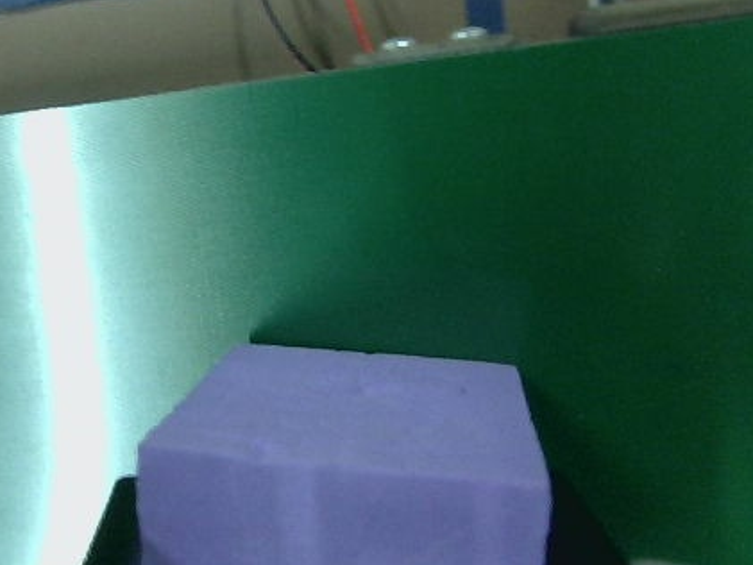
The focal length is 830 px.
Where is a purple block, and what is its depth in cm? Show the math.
Pixel: (333, 496)
Edge pixels: (138, 492), (548, 492)
Apparent size = 548 - 138 = 410 px
Real size ≈ 6.1 cm
Depth = focal length × real size / apparent size = 830 × 6.1 / 410 = 12.3 cm
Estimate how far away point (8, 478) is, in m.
0.21
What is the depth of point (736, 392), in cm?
16.8
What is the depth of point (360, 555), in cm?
12.1
